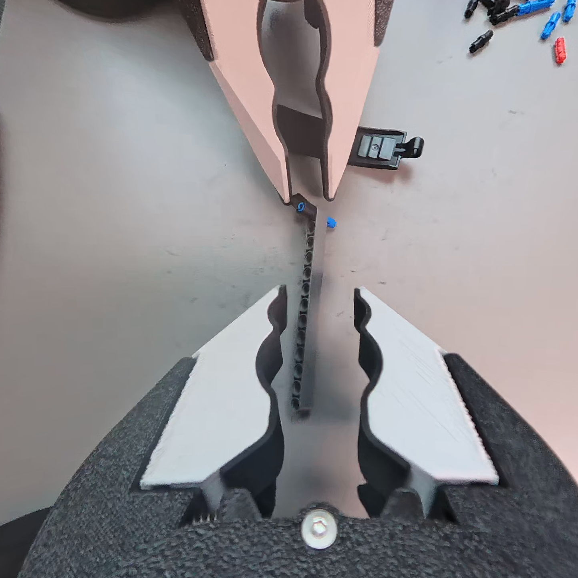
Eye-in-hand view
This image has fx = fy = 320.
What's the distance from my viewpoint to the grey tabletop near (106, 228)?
0.196 meters

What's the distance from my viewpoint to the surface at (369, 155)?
0.186 meters

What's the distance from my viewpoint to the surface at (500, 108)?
0.190 meters

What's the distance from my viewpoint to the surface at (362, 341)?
0.101 meters

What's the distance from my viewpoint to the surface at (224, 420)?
0.074 meters

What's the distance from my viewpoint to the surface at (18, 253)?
0.197 meters

